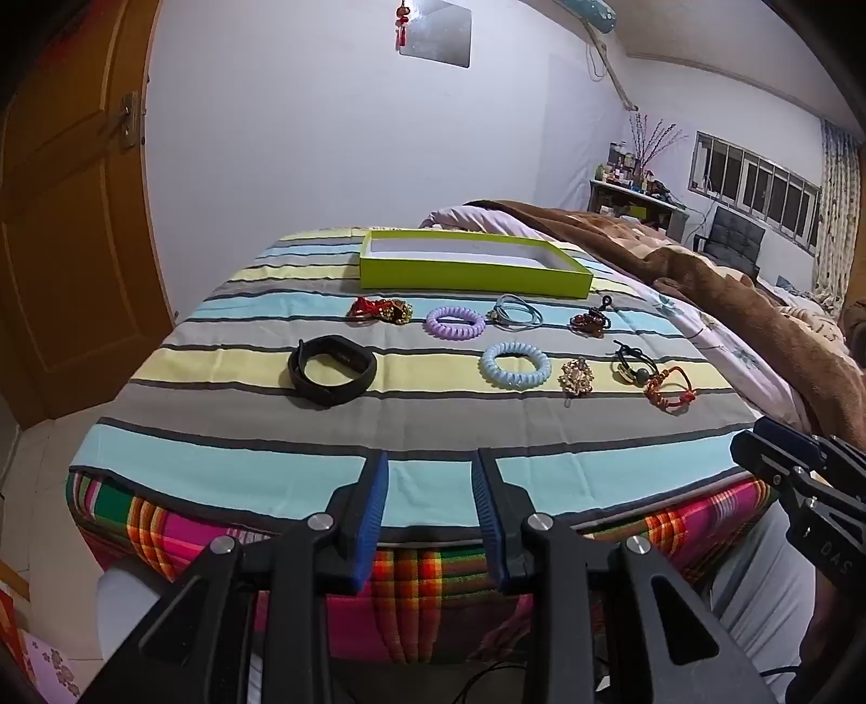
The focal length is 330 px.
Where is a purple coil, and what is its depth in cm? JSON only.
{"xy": [446, 331], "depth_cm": 27.6}
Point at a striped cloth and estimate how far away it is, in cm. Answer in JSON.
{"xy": [209, 445], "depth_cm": 16.4}
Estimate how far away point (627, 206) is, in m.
2.027
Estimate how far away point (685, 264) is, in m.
0.628
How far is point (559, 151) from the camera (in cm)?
172.7
